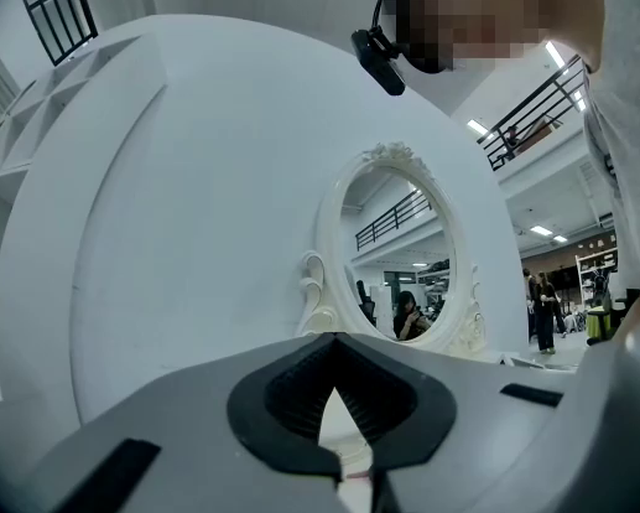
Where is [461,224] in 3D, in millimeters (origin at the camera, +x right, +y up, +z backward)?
(545, 114, -604)

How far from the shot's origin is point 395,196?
2.013ft

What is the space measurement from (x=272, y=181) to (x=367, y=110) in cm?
49.3

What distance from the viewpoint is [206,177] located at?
42.9 centimetres

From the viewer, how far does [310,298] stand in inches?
16.75

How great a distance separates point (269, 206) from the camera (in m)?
0.46

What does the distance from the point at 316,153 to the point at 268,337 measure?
20.41 inches

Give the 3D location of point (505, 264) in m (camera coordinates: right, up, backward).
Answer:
(0.986, -0.067, -0.739)

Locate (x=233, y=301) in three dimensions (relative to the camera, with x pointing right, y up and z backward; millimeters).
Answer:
(-201, -107, -414)

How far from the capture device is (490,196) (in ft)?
2.62

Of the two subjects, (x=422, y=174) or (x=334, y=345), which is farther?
(x=422, y=174)

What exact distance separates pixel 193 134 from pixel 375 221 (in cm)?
62.4

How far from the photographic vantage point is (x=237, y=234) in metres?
0.43

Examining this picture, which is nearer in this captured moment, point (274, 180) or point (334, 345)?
point (334, 345)

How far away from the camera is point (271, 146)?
1.577 feet

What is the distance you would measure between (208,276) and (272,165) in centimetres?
33.4

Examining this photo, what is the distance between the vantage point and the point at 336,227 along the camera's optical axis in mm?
477

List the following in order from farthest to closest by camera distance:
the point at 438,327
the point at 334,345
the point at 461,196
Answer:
1. the point at 461,196
2. the point at 438,327
3. the point at 334,345

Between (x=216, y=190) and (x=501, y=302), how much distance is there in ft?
4.07

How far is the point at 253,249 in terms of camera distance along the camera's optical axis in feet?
1.43

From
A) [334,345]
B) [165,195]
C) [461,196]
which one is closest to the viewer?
[334,345]

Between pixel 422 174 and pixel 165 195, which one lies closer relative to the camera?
pixel 165 195

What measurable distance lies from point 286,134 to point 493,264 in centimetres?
103.4
